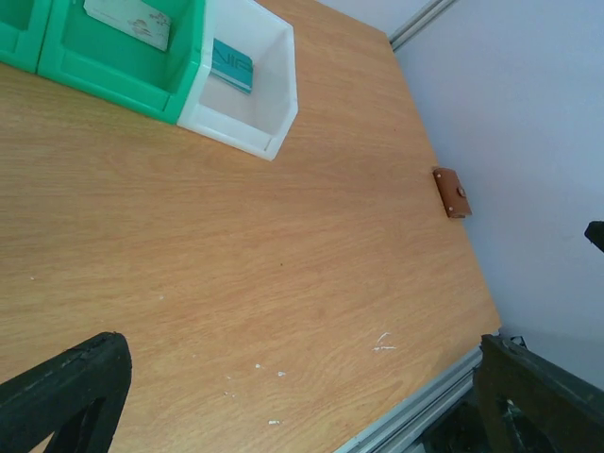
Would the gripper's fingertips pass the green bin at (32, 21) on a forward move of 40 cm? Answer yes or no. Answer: Yes
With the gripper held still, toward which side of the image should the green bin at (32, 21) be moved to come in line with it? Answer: Right
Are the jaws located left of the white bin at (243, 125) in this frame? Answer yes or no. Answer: No
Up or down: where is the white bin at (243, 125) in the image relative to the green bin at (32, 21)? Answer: Down
